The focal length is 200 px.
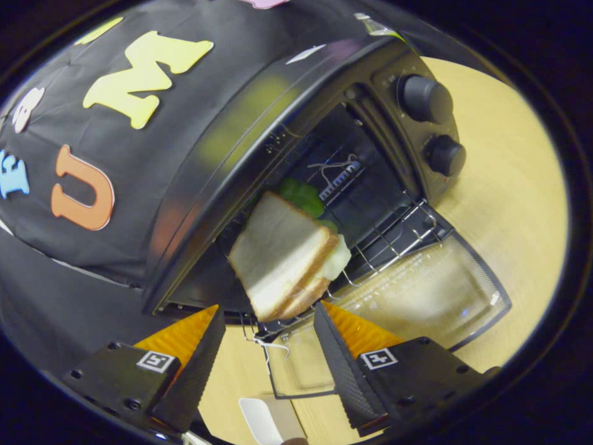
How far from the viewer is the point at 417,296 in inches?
6.29

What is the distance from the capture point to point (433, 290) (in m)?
0.15

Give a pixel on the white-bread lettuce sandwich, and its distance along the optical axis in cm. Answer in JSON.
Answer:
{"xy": [284, 259], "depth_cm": 16.5}

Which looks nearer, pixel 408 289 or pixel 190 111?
pixel 408 289

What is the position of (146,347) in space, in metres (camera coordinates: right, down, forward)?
(-0.071, 0.072, 0.059)

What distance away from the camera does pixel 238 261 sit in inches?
7.98

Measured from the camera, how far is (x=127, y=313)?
21.37 inches

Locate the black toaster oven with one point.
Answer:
[264,123]

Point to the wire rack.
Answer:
(396, 240)

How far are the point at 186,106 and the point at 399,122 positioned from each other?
517mm

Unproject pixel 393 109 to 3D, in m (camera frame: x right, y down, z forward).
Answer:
(0.055, -0.070, 0.083)

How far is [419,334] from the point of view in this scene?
0.14 m

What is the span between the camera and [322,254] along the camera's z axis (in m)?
0.15

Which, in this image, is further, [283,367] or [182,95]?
[182,95]

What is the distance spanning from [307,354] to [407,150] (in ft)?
0.86

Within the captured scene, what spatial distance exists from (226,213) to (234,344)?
0.33 metres

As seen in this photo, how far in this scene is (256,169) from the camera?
3.40 inches

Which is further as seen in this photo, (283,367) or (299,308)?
(283,367)

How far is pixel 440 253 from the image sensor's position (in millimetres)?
163

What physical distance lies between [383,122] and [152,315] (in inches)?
10.25
